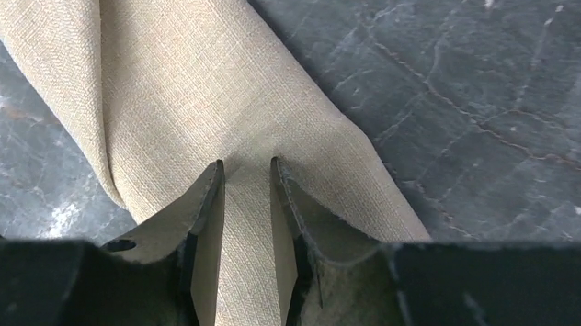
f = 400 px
In this image, how far are the gripper's fingertips from the beige woven napkin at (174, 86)?

That's about 4.2 cm.

